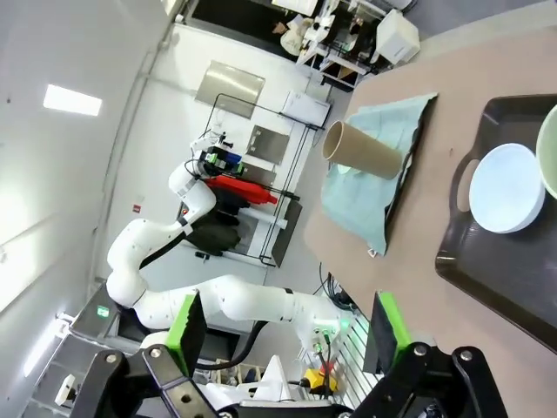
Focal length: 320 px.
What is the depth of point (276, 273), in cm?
411.7
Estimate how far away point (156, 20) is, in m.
2.893
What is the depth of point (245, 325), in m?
4.290
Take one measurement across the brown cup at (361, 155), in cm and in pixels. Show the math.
Real span ≈ 7.1 cm
Endpoints: (357, 168), (368, 135)
Span in the image = √((368 − 357)² + (168 − 135)²) = 35 px
